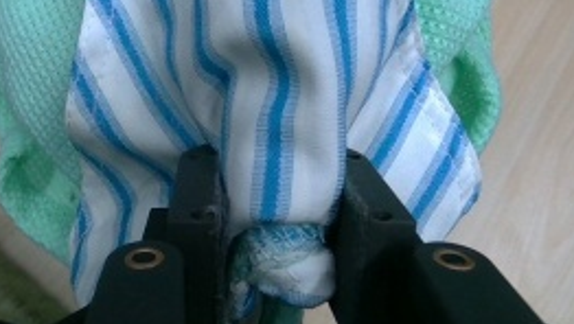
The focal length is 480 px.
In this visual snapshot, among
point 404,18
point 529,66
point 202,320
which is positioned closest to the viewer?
point 202,320

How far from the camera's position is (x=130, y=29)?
0.309 feet

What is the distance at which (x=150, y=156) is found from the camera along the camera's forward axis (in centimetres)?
10.3

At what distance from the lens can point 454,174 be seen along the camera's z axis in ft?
0.346

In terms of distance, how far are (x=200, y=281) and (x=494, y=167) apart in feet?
0.872

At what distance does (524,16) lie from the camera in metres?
0.351

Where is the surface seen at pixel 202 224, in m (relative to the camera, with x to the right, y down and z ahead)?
(-0.013, 0.010, 0.074)

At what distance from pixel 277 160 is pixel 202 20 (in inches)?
1.17

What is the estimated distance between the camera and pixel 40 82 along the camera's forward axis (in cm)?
10.7

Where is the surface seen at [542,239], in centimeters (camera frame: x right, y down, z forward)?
(14.4, 4.4, 29.0)

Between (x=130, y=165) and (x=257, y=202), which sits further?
(x=130, y=165)

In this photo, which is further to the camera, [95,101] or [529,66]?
[529,66]

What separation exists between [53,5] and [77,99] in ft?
0.096

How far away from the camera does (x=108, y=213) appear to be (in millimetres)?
112

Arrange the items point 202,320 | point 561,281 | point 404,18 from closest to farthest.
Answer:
point 202,320 < point 404,18 < point 561,281

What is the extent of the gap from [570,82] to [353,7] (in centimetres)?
30.1

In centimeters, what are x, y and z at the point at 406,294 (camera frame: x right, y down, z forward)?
(1.8, 2.1, 7.7)

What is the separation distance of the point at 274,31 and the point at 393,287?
4.7cm

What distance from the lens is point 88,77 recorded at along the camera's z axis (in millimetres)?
93

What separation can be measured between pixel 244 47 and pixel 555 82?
12.14 inches

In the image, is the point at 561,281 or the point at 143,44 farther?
the point at 561,281

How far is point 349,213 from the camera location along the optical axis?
0.085m

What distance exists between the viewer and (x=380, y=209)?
8.1cm
